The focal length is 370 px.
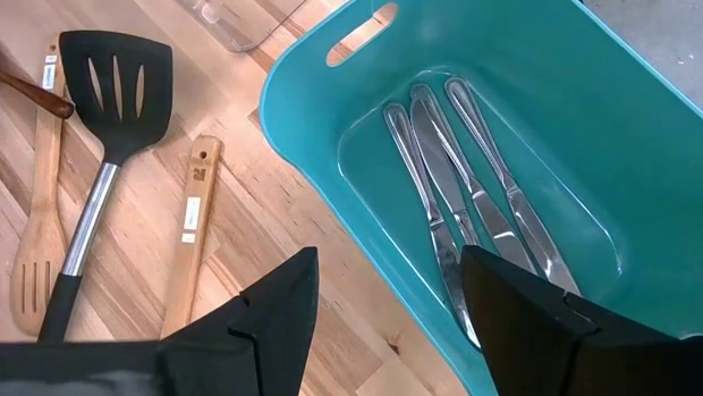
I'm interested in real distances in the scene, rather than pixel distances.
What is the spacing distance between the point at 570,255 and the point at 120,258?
39.7 cm

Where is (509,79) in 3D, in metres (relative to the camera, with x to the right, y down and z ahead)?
(0.127, -0.095, 0.289)

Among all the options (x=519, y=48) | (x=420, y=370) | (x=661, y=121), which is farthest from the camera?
(x=420, y=370)

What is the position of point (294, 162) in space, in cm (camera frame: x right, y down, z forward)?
(-3.6, -2.2, 23.3)

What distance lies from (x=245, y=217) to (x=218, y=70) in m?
0.15

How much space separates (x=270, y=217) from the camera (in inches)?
13.08

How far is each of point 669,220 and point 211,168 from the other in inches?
14.22

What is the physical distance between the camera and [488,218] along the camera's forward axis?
0.984ft

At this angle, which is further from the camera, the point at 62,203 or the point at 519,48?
the point at 62,203

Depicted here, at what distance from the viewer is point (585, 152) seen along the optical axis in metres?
0.27

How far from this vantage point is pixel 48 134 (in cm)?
37.1

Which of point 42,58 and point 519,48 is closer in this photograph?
point 519,48

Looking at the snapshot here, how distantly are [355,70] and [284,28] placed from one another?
0.432ft

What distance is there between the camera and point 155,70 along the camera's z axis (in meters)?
0.33

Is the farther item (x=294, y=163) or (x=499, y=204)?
(x=499, y=204)

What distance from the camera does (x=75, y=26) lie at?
1.312ft

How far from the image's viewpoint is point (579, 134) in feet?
0.86

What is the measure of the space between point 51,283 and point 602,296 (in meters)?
0.48

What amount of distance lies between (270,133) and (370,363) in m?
0.20

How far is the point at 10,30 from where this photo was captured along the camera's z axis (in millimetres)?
411

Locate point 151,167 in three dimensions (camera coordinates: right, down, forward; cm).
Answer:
(-19.4, -3.0, 35.8)

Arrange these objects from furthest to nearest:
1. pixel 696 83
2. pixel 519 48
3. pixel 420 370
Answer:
pixel 696 83
pixel 420 370
pixel 519 48

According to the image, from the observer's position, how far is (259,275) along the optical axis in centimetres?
32.4
